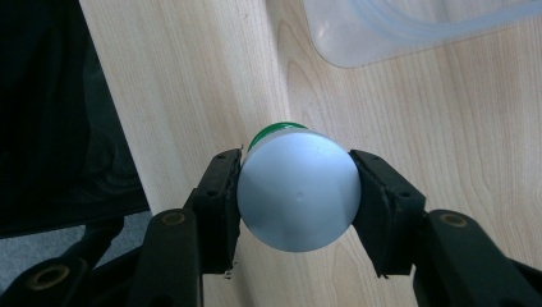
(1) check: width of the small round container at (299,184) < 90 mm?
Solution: Yes
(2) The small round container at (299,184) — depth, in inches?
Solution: 3 in
